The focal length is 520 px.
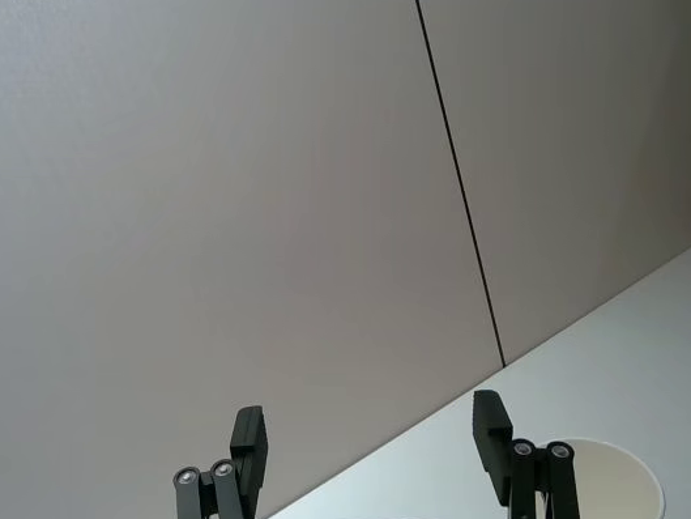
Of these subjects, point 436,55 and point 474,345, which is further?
point 474,345

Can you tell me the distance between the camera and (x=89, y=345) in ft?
1.346

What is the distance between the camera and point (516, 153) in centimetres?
58.7

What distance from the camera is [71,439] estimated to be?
41.3 centimetres

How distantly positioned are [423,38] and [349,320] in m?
0.294

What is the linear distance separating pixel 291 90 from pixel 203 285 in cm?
18.9

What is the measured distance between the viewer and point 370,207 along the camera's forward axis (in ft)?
1.678

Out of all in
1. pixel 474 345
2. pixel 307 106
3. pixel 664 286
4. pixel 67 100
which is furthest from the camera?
pixel 664 286

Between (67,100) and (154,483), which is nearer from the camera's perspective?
(67,100)

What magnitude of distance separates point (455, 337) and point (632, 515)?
28.5 cm

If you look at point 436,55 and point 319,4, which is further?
point 436,55

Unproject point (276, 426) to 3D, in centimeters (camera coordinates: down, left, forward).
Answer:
(16.0, 6.6, 49.8)

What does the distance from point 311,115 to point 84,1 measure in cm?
19.7

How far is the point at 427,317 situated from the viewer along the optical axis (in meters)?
0.564

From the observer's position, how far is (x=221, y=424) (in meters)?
0.472

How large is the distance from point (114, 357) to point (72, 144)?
171mm

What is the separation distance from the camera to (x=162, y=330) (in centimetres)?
43.5

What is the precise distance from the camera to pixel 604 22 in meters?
0.618

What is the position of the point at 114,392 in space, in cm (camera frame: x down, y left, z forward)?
(10.9, 19.0, 42.4)

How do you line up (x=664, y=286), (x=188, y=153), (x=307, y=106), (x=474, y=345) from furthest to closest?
(x=664, y=286)
(x=474, y=345)
(x=307, y=106)
(x=188, y=153)

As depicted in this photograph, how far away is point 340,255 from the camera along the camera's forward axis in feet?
1.652

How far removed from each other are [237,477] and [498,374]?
505 millimetres

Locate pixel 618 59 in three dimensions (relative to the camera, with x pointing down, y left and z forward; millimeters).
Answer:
(-253, -346, 638)
